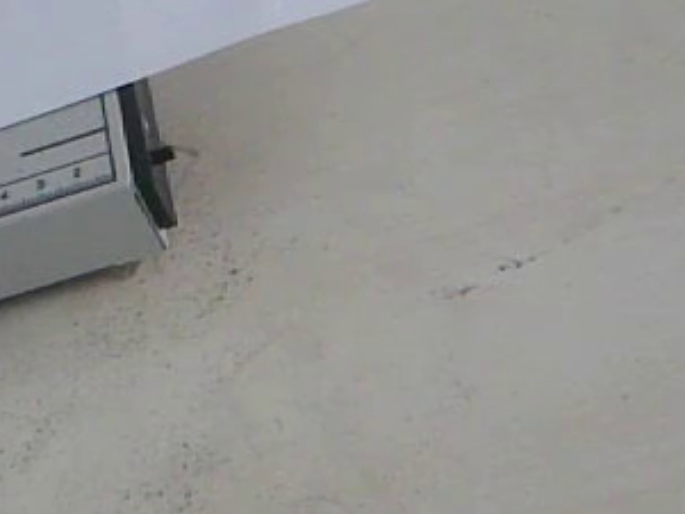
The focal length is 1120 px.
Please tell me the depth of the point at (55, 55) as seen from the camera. Somewhere near 0.302 meters.
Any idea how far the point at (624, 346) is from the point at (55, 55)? Roughly 0.165 meters in a straight line.
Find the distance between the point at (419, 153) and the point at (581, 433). 0.090 meters
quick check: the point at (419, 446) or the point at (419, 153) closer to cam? Looks like the point at (419, 446).
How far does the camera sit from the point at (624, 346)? 0.269 meters.
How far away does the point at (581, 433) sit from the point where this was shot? 0.259 meters.
